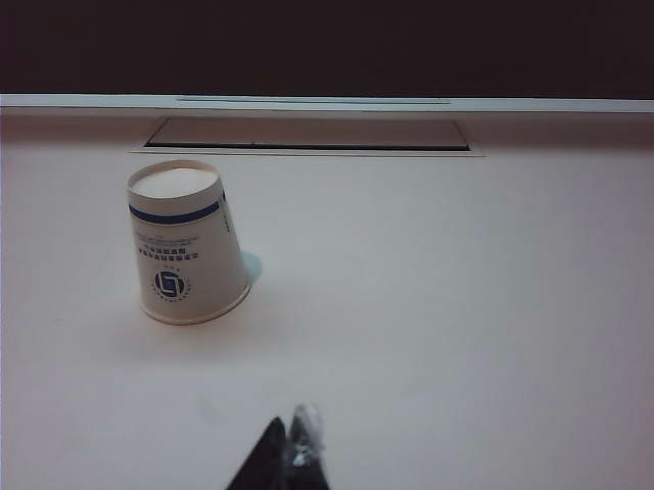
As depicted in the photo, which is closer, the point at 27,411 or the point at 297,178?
the point at 27,411

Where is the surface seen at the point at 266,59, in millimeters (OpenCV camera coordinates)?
(-86, -236, 598)

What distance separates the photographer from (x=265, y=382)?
0.264 m

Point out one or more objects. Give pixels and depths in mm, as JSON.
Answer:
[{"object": "cup", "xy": [186, 244], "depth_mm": 277}]

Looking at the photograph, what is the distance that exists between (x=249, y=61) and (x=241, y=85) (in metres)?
0.033

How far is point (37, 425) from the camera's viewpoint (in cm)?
23.9

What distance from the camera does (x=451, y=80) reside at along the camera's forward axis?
61.3 cm

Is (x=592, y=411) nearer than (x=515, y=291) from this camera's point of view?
Yes

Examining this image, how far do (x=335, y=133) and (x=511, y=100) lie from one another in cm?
25.1

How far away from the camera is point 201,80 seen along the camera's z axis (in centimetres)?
61.5

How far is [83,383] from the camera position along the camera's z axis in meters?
0.262

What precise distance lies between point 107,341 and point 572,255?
345mm

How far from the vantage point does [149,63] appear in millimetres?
602

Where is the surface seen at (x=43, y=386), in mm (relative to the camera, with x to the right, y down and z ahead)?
(-161, 80, 260)

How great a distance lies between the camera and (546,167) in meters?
0.512

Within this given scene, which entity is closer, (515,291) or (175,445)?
(175,445)

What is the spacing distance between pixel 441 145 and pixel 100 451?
46.9 centimetres

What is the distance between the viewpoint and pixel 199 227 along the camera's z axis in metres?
0.276
